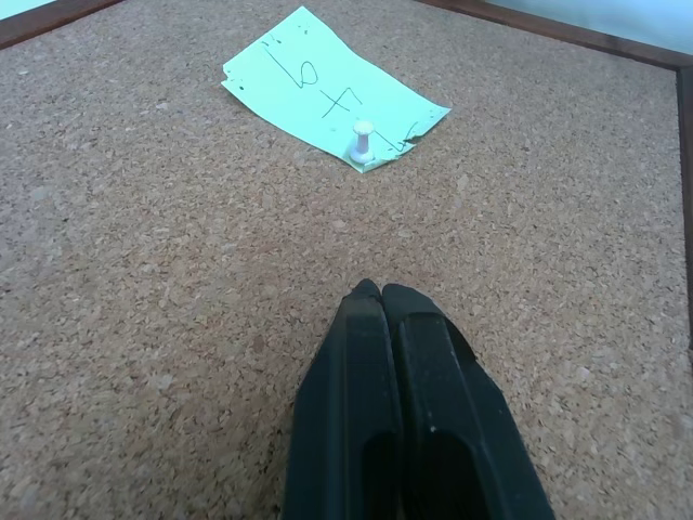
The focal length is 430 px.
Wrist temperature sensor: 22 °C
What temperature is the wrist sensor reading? The wrist temperature sensor reads 22 °C.
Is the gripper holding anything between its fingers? No, the gripper's fingers are closed with nothing between them.
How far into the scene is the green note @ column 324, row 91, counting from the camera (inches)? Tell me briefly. 6.6 inches.
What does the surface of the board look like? It has a speckled brown cork texture made of many small flecks.
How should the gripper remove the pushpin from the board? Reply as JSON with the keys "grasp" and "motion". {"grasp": "open the fingers and close them gently around the pin's head", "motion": "pull straight out from the board without twisting or tearing the paper"}
